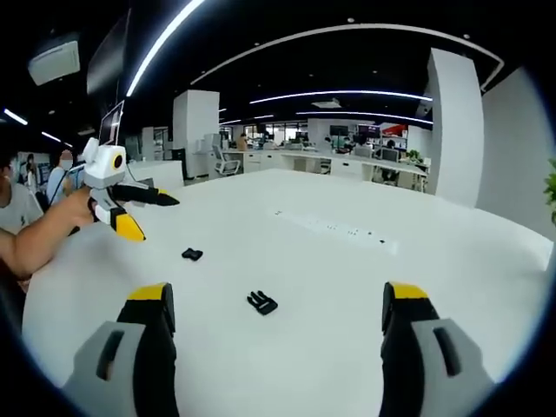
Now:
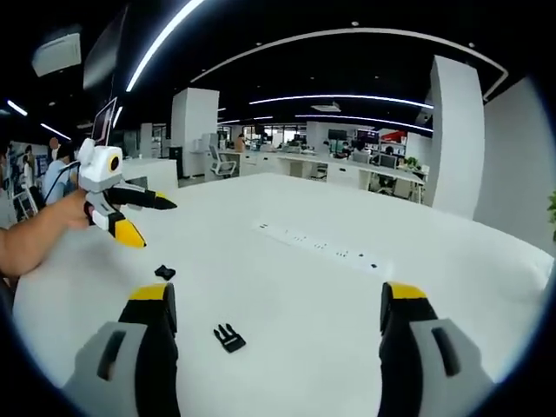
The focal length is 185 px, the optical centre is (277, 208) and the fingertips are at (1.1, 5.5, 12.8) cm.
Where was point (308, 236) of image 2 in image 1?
[321, 220]
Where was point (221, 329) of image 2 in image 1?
[253, 295]
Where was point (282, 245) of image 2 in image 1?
[296, 229]
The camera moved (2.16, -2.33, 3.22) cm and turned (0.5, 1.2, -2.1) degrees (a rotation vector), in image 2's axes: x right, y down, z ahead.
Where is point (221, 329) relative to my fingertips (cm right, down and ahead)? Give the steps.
Same point in image 1: (253, 295)
Lens distortion: too large to triangulate
Depth by eye ≈ 14.8 cm
Right of the camera ≈ -5.5 cm
Down from the camera ≈ 11.9 cm
Offset = (right, down, depth) - fingertips = (-5.5, 11.9, 14.8) - (1.1, 5.5, 12.8) = (-6.6, 6.4, 2.0) cm
Would the fingertips close on that exact spot? no
